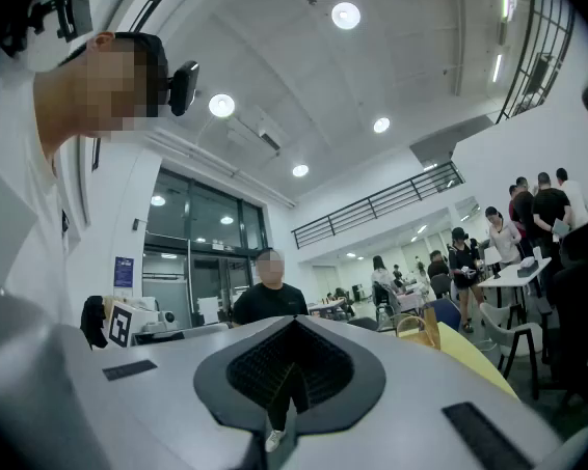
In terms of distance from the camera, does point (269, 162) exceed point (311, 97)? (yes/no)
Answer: Yes.
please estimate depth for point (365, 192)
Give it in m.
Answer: 4.72 m.
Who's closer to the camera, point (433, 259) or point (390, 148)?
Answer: Point (433, 259).
